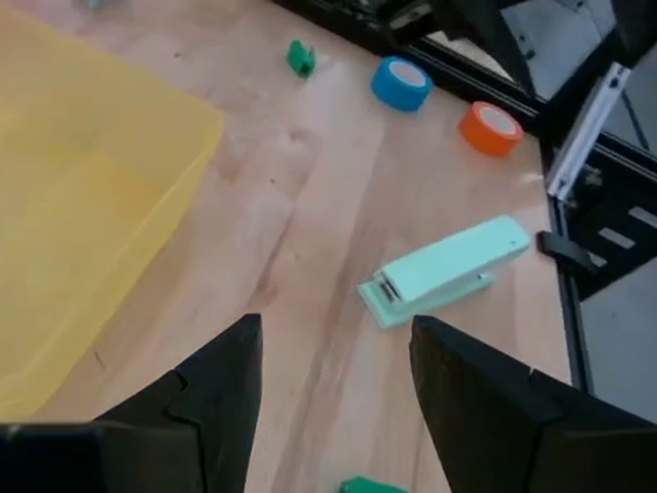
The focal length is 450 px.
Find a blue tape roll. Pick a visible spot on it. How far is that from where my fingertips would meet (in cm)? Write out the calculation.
Where the fingertips would meet: pixel (333, 329), depth ≈ 11.0 cm
Blue tape roll: pixel (403, 84), depth ≈ 44.7 cm
Forward = object depth - fingertip depth = 44.7 - 11.0 = 33.7 cm
Right of the fingertips ≈ 10.2 cm
Down from the fingertips ≈ -18.8 cm
Straight-line distance = √(forward² + right² + down²) = √(33.7² + 10.2² + (-18.8)²) = 39.9 cm
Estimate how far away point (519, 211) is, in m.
0.422
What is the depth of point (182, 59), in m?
0.390
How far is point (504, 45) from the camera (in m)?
0.239
